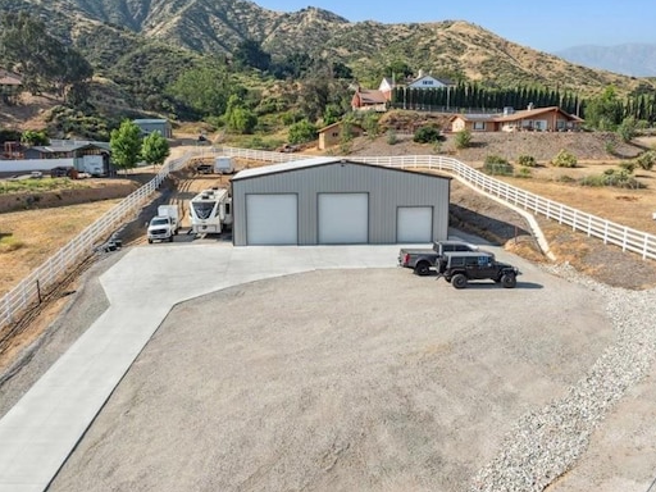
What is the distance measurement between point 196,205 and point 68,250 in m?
7.19

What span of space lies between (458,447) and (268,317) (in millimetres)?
8461

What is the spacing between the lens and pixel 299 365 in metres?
15.1

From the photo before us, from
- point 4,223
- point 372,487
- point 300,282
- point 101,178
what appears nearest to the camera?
point 372,487

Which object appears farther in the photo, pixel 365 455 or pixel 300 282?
pixel 300 282

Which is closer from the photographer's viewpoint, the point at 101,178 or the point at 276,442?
the point at 276,442

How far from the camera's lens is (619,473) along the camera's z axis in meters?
11.1

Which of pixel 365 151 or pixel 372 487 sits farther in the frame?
pixel 365 151

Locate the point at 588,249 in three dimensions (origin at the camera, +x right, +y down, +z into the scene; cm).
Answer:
(1154, 14, 2654)

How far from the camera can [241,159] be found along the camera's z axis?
61.6m

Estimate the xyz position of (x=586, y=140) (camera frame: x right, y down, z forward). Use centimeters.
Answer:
(2773, -1136, 6445)

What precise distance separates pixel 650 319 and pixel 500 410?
8.02 metres

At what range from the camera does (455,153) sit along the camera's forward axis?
2376 inches

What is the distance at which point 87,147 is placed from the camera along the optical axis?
57.3 m

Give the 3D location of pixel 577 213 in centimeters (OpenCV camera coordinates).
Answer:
(1234, -162, 2966)

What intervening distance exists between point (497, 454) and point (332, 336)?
6.43 m

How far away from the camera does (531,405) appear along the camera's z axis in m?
13.6

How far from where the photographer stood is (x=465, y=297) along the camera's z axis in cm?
2085

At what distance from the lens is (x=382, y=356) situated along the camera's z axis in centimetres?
1553

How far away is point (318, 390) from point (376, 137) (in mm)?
57177

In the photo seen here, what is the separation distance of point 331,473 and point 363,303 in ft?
31.7

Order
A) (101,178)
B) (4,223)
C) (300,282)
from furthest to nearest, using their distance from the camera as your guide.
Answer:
1. (101,178)
2. (4,223)
3. (300,282)

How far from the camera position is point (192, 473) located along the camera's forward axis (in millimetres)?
10730
